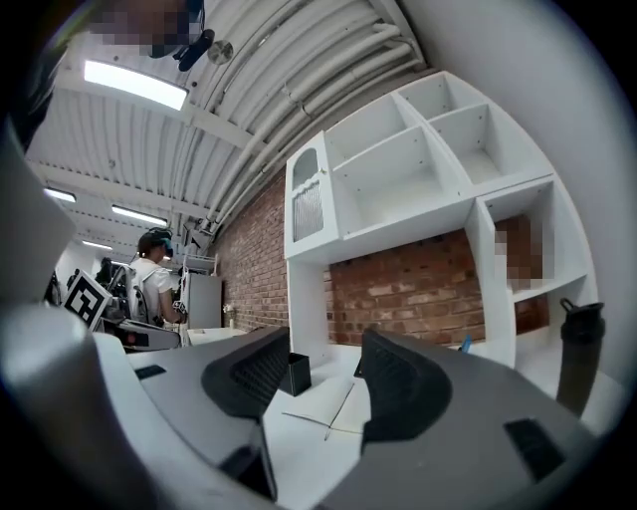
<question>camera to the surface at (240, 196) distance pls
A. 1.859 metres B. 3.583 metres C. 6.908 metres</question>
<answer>A</answer>
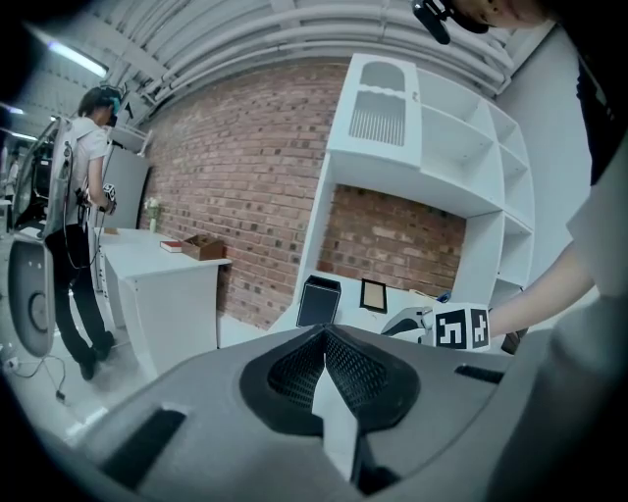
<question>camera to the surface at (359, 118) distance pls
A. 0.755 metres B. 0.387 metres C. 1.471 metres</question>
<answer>B</answer>
